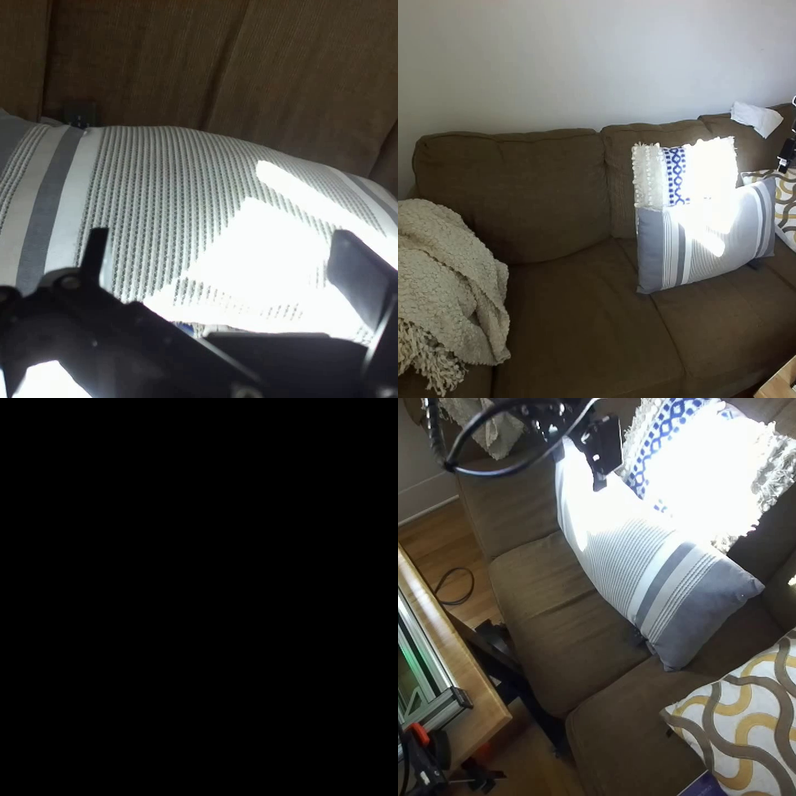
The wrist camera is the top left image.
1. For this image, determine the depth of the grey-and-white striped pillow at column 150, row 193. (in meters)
0.390 meters.
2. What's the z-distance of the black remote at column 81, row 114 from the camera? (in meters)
0.567 meters.
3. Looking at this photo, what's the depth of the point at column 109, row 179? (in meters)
0.399 meters.
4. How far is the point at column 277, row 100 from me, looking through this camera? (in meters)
0.600 meters.
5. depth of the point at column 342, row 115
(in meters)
0.621 meters.
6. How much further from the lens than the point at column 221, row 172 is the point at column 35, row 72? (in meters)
0.099 meters.
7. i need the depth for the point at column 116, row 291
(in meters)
0.313 meters.
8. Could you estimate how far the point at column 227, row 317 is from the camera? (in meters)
0.351 meters.
